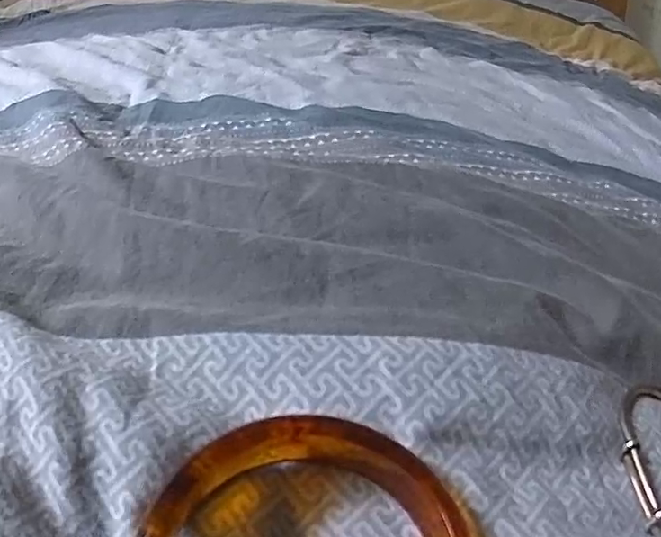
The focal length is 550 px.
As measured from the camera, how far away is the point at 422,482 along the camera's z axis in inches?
4.51

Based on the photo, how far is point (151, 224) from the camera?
20.4 centimetres

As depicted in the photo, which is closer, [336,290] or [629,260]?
[336,290]

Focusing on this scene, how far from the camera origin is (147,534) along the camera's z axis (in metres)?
0.09

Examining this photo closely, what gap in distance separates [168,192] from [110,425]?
13.5 centimetres

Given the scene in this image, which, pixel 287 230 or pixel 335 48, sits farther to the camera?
pixel 335 48

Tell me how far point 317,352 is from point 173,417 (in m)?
0.04

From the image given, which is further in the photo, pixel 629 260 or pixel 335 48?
pixel 335 48

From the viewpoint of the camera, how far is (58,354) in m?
0.14

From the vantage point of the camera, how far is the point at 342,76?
18.22 inches

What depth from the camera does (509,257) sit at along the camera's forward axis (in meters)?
0.22

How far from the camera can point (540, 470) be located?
12.9 cm

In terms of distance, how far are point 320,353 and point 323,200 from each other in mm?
100

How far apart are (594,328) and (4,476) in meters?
0.19

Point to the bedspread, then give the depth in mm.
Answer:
[114, 257], 184 mm

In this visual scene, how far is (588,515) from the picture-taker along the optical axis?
12.0 centimetres

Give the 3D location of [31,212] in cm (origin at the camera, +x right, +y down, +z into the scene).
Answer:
(-12.3, -2.9, 20.9)

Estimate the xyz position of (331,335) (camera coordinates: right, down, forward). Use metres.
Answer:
(0.000, 0.019, 0.156)
